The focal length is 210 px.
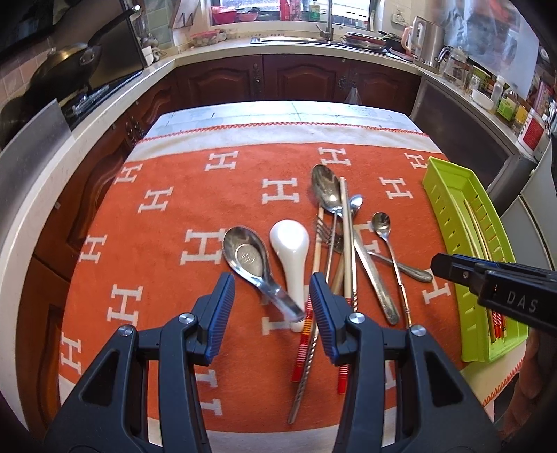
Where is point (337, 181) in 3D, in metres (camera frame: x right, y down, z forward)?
(0.081, -0.048, 0.260)

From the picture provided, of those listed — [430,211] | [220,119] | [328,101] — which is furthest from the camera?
[328,101]

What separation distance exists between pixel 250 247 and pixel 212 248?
4.3cm

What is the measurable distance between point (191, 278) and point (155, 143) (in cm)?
30.9

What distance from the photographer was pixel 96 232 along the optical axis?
0.24 m

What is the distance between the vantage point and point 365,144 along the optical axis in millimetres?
350

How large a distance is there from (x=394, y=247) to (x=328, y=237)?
8.5cm

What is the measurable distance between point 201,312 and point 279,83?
0.91 m

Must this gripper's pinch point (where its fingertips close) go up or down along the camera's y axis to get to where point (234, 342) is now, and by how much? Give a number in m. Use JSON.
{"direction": "down", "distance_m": 0.076}

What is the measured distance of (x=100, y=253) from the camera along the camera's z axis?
0.22 metres

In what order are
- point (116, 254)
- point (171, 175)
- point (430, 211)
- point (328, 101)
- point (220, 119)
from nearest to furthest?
point (116, 254) < point (430, 211) < point (171, 175) < point (220, 119) < point (328, 101)

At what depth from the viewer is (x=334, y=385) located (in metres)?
0.14

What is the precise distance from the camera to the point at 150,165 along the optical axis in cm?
32.3

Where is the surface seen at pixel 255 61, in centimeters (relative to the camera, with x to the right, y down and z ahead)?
(-7.0, -62.0, 67.7)

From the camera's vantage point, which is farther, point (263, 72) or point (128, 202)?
point (263, 72)

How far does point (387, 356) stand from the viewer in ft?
0.21

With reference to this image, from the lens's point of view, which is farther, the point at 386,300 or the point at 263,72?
the point at 263,72

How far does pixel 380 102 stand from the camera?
0.83 metres

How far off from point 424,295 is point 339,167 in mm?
215

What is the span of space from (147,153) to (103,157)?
0.13m

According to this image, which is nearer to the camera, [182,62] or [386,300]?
[386,300]

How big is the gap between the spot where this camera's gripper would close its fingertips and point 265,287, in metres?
0.07

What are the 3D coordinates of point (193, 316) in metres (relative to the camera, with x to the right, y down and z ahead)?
(-0.033, 0.040, 0.078)

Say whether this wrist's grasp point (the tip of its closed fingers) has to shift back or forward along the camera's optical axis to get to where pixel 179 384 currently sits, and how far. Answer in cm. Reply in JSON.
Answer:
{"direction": "back", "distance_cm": 8.6}

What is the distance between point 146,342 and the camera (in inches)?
2.54

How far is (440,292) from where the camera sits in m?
0.18

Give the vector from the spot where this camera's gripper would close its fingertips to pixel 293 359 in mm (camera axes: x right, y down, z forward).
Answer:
(18, 87, 28)
